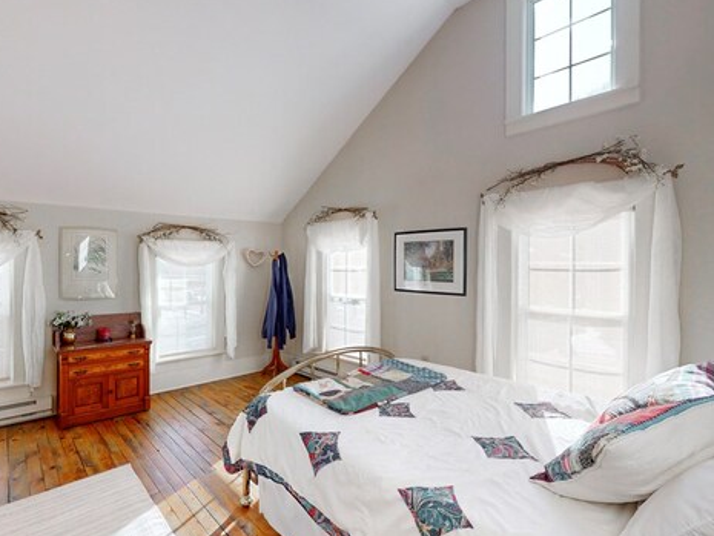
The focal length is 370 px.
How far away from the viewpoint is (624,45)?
265 centimetres

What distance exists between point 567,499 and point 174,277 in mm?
4126

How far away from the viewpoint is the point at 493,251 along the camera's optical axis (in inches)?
123

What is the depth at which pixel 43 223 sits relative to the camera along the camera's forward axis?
323 centimetres

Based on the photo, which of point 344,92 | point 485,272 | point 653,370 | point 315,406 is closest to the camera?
point 315,406

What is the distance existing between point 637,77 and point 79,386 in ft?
16.1

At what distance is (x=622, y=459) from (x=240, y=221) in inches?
175

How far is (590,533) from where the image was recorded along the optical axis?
3.86 ft

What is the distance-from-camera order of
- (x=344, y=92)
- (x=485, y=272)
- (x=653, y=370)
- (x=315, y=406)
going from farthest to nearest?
(x=344, y=92) > (x=485, y=272) > (x=653, y=370) > (x=315, y=406)

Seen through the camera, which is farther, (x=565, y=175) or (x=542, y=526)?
(x=565, y=175)

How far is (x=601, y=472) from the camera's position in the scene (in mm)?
1254

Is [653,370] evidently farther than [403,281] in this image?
No

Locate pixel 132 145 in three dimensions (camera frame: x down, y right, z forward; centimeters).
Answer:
(-113, -208, 315)

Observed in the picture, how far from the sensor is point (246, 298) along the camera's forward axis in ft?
16.1

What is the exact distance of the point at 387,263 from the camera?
3954 millimetres

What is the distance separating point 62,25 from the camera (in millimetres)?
2165

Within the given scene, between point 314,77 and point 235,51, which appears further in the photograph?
point 314,77

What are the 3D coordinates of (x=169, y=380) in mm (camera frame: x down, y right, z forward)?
(1329, -2234, 4105)

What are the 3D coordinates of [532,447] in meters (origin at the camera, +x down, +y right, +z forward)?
(0.79, 0.75, 1.74)

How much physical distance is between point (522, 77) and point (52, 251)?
4.48 metres

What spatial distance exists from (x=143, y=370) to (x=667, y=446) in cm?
390

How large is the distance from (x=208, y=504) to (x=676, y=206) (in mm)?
3379

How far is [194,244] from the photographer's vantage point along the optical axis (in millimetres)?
4227
